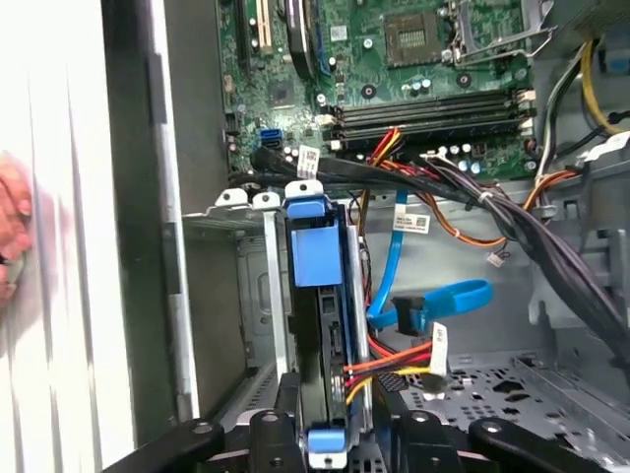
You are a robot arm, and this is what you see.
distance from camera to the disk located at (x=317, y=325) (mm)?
181 mm or so.
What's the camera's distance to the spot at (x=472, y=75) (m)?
The spot at (x=472, y=75) sits about 0.305 m away.
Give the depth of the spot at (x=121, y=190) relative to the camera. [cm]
I'd say 16.9 cm.
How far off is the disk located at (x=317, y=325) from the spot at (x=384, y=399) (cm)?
Roughly 5.6 cm in a straight line.
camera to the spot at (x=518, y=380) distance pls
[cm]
It's 27.9 cm away.
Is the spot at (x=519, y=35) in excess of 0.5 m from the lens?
No.
